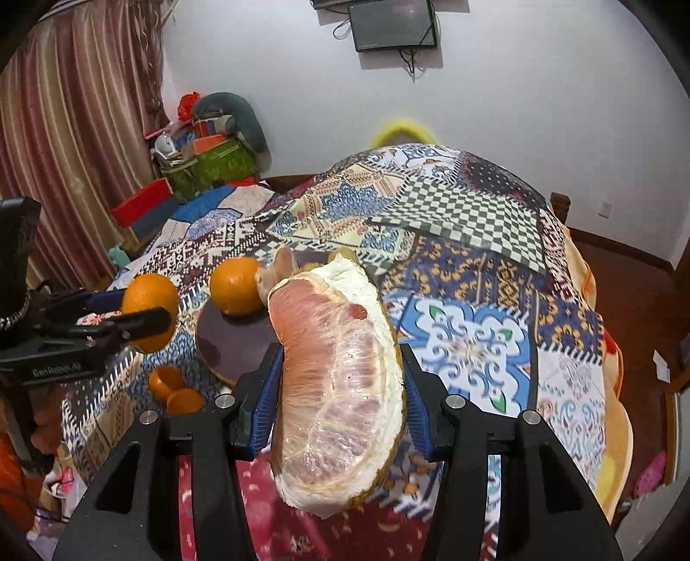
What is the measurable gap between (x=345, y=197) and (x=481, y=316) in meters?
0.342

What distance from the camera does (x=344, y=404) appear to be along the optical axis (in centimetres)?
9.0

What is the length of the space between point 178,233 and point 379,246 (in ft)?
2.771

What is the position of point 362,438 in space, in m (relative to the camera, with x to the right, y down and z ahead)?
(0.009, 0.053, 0.082)

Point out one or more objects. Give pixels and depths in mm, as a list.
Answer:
- pomelo wedge (337, 388): 94 mm

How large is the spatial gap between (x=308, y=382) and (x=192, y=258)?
14.48 inches

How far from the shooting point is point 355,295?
12.2 cm

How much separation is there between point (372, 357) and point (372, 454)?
37 mm

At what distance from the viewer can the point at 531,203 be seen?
400 mm

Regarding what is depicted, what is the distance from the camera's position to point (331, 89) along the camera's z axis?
1154 millimetres

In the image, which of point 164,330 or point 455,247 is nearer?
point 164,330

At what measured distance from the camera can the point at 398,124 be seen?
1.176 meters

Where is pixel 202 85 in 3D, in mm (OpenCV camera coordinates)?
(-957, -1430, 1318)

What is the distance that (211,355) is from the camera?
229 mm

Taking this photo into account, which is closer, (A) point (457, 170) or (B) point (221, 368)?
(B) point (221, 368)

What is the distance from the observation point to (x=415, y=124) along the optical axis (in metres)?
1.144

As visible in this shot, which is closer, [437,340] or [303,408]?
[303,408]

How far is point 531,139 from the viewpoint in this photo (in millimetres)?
906
